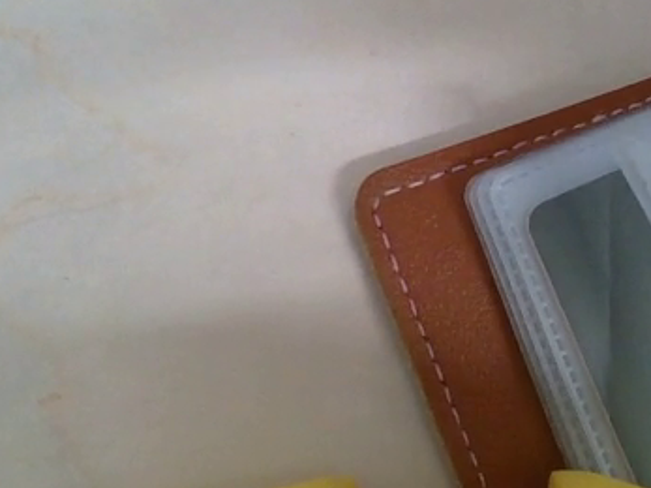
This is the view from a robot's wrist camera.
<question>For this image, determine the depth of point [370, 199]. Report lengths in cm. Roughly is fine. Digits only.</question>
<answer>9</answer>
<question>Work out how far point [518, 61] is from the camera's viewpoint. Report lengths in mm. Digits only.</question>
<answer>99</answer>
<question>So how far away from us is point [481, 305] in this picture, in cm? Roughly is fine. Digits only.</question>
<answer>9</answer>
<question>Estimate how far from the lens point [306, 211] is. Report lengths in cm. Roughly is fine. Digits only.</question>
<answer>9</answer>
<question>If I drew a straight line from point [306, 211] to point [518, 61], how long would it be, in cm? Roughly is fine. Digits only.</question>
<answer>4</answer>
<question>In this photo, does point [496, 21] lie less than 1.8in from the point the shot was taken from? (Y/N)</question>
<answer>N</answer>
